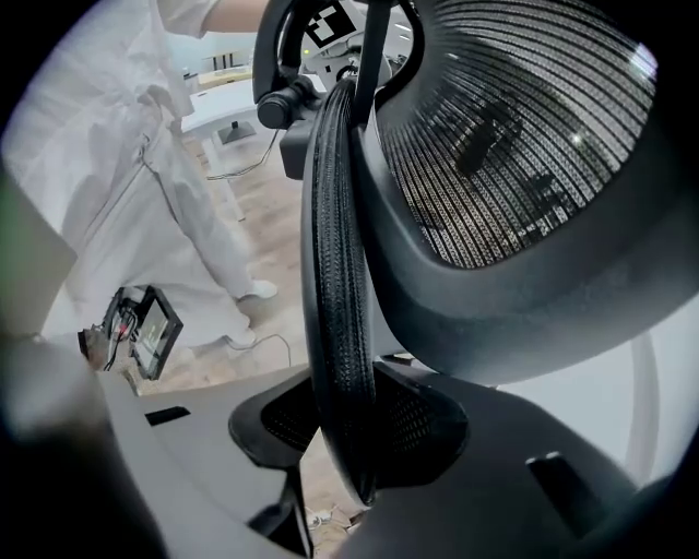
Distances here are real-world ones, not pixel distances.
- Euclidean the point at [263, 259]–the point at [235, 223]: 35.9 cm.
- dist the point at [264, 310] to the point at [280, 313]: 9.3 cm.
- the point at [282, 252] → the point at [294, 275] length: 17.3 cm.
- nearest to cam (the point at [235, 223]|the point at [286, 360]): The point at [286, 360].
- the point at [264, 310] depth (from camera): 88.7 cm.
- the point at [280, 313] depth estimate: 90.4 cm.
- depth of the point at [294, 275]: 98.2 cm.
